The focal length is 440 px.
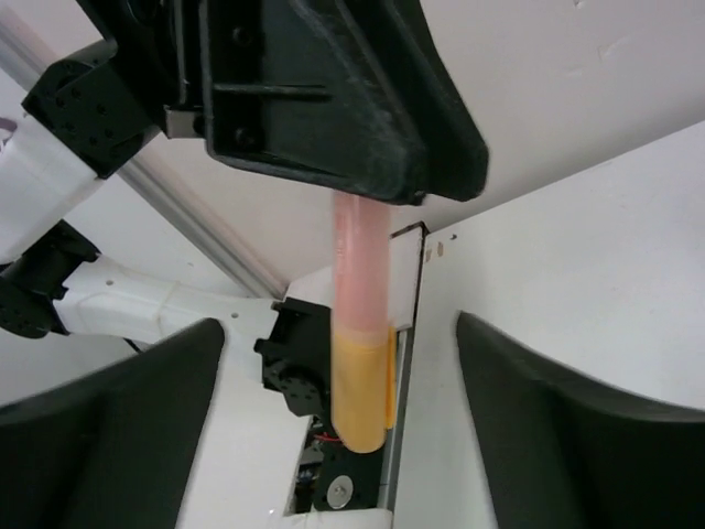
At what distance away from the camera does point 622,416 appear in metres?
0.06

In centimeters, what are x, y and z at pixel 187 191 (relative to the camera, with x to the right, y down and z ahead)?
(-26.6, -12.1, 69.2)

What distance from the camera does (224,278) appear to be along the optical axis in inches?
32.74

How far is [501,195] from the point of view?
0.59 m

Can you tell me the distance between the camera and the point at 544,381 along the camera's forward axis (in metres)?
0.09

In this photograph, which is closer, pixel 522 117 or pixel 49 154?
pixel 49 154

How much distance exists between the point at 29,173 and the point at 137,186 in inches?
15.81

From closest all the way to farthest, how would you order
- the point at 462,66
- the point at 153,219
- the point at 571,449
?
the point at 571,449, the point at 462,66, the point at 153,219

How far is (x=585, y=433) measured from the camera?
6.5 centimetres

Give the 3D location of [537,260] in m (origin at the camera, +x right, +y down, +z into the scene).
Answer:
(0.197, -0.007, 0.468)

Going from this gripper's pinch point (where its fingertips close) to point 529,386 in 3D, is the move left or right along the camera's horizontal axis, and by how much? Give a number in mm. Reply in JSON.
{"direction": "right", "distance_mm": 40}

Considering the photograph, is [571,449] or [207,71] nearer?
[571,449]

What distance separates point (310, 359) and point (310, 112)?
284mm

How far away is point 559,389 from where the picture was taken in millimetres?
80

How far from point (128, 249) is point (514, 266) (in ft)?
2.35

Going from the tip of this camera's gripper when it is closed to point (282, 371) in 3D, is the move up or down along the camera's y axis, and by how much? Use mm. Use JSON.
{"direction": "down", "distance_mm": 70}

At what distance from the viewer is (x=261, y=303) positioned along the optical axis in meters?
0.40

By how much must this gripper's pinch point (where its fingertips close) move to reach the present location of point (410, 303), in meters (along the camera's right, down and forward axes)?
(0.074, 0.026, 0.394)

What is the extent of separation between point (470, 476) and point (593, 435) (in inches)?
12.76

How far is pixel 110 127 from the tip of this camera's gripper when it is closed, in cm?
18.1

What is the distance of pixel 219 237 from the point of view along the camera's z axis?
2.372ft

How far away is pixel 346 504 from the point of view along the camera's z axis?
1.297ft

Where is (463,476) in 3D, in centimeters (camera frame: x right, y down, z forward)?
(8.8, 17.0, 35.1)

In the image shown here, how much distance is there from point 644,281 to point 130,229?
80.0 centimetres

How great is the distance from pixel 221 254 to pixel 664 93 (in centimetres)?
63.9

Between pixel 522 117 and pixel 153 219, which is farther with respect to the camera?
pixel 153 219

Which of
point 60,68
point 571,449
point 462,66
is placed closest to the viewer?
point 571,449
